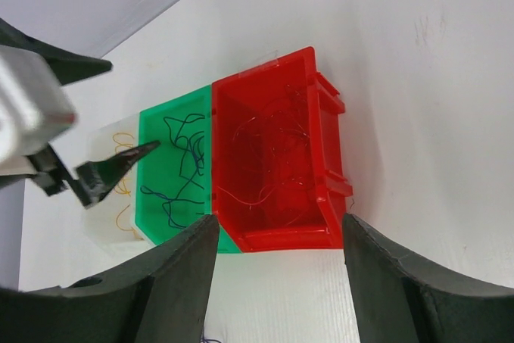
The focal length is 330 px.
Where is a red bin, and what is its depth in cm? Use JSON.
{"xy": [281, 188], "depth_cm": 37.1}
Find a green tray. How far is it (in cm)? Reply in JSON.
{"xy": [175, 170], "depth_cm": 43.4}
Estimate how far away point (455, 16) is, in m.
0.305
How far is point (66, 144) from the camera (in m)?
0.658
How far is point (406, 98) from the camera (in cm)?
31.7
